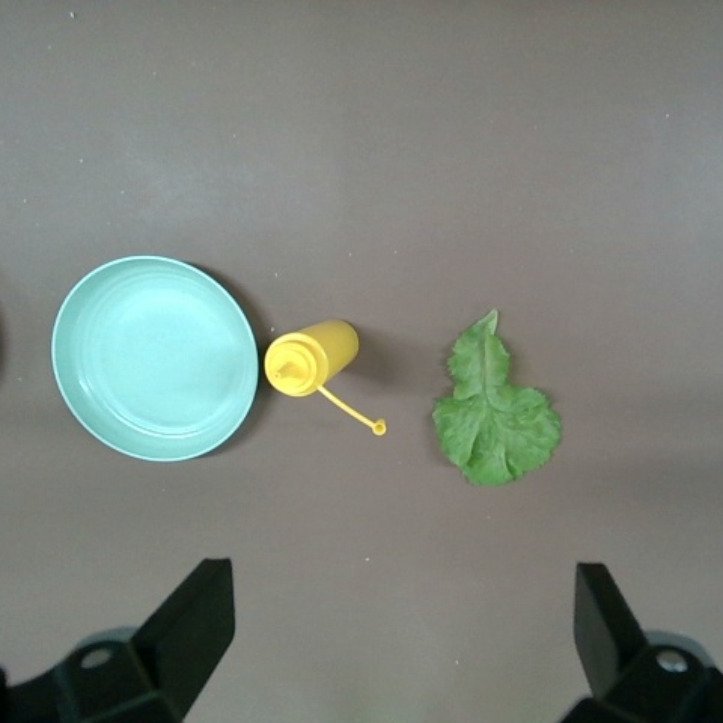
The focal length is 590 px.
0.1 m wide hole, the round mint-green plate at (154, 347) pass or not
Nope.
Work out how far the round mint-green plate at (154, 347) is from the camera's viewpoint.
0.56 m.
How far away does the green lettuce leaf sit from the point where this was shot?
0.57 m.
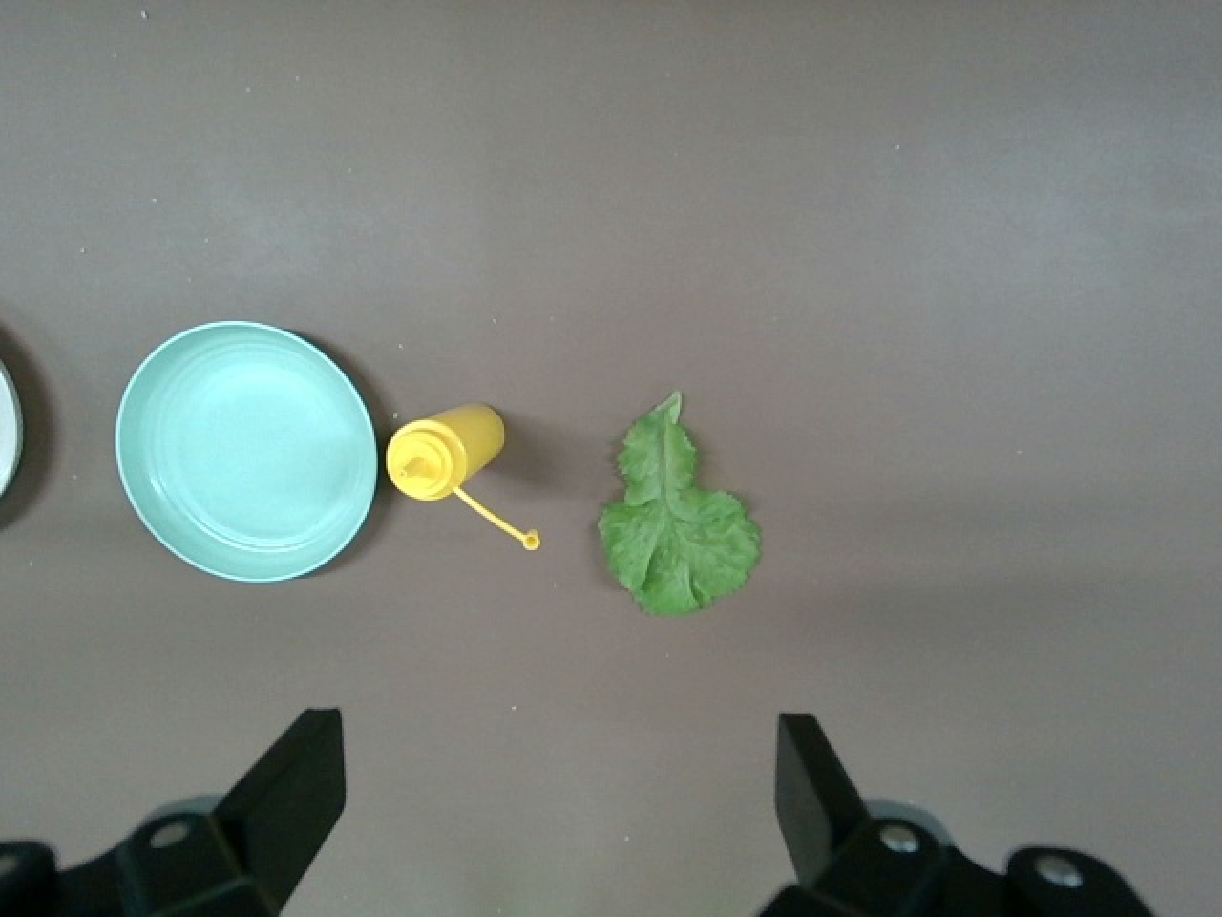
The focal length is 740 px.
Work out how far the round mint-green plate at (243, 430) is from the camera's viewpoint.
0.56 m.
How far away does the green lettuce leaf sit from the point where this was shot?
0.57 m.
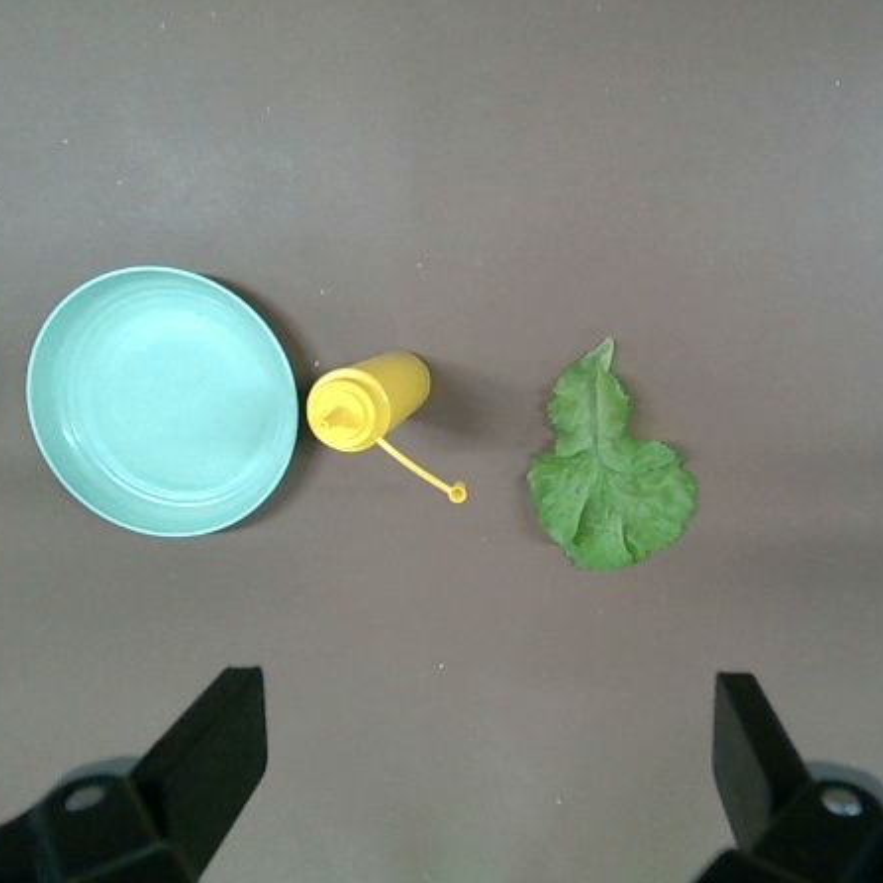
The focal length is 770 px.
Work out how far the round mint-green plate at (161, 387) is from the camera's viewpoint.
0.56 m.
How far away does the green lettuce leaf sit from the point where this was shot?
0.56 m.
